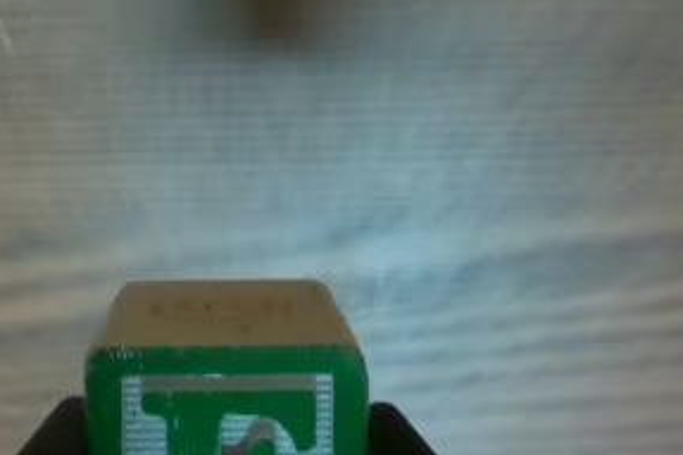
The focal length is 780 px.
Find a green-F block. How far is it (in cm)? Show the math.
Position in the image: (224, 368)
Edges: (91, 435), (365, 435)
Size in pixels = 365 − 91 = 274 px
True size ≈ 2.8 cm
Depth = focal length × true size ÷ size in pixels = 780 × 2.8 ÷ 274 = 8.0 cm
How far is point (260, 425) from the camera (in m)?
0.079
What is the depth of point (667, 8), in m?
0.132
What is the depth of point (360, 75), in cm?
14.4
